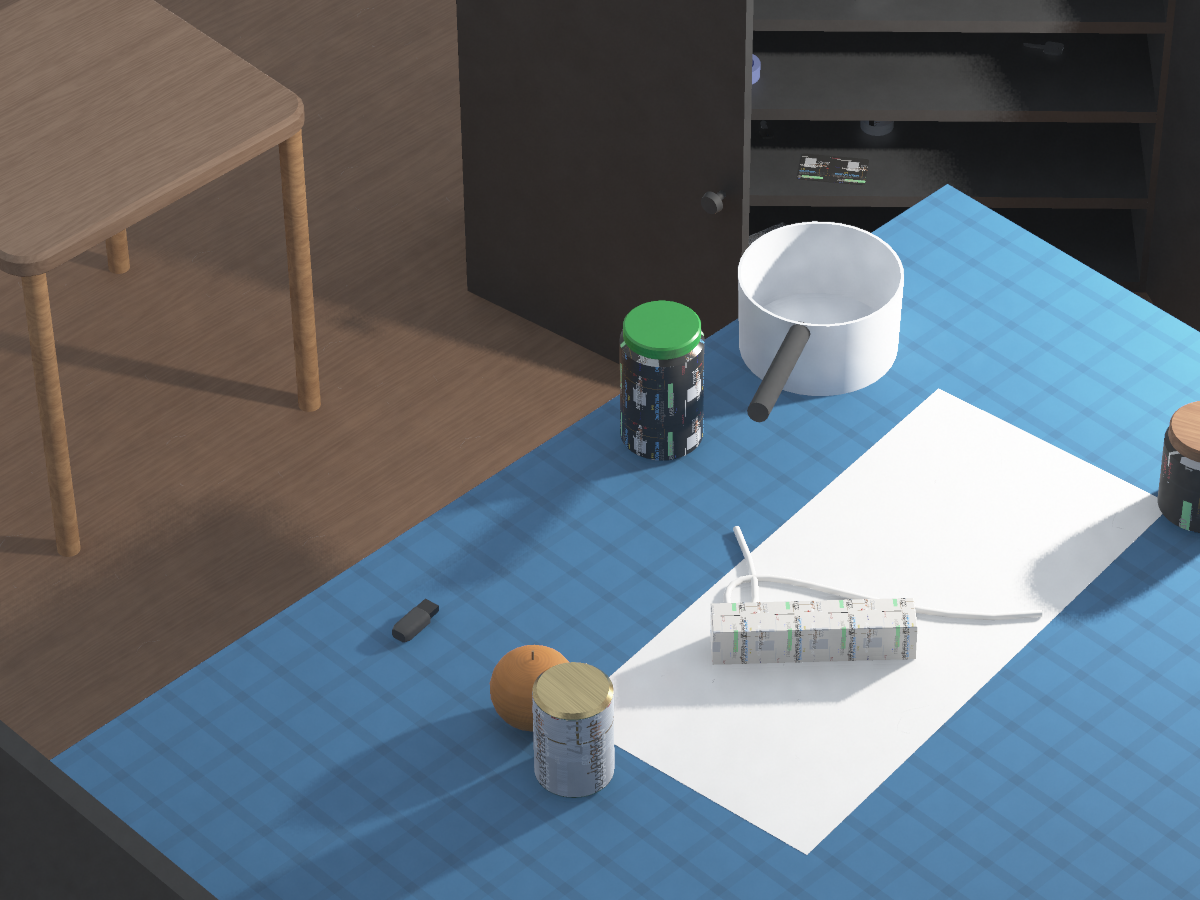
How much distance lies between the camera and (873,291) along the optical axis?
4.255 m

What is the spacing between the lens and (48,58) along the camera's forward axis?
4.860m

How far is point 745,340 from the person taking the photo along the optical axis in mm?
4188

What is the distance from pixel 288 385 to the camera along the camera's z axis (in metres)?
5.114

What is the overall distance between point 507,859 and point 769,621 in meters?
0.362

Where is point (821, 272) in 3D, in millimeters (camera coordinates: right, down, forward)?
(232, -186, 4271)

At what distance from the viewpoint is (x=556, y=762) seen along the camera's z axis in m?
3.719

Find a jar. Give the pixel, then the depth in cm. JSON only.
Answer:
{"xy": [661, 380], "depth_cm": 402.0}

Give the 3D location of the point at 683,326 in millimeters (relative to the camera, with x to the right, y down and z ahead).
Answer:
(82, -122, 4024)

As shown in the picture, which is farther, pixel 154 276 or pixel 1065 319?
pixel 154 276

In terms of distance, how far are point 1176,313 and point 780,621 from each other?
1439 millimetres

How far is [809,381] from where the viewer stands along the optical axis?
163.72 inches

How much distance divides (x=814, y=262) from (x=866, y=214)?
3.563 feet

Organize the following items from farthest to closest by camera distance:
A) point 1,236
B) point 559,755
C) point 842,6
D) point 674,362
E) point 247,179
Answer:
point 247,179 → point 842,6 → point 1,236 → point 674,362 → point 559,755

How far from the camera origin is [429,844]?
146.00 inches

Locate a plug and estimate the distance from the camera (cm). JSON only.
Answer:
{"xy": [414, 621], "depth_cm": 390.6}

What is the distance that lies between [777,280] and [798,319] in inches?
1.85

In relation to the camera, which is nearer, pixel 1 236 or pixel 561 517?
pixel 561 517

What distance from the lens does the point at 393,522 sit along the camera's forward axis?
492.2cm
